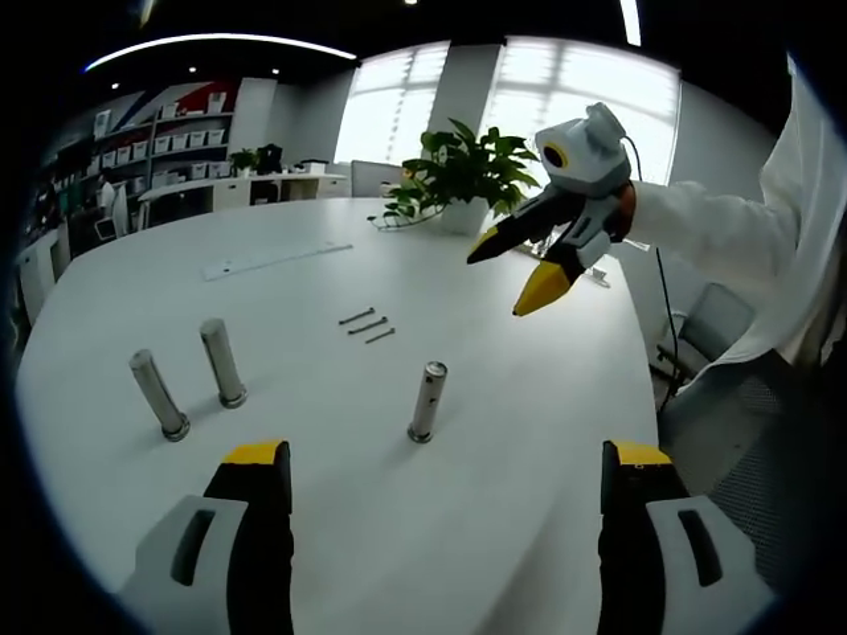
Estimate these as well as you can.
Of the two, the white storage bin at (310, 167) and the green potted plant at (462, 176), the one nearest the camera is the green potted plant.
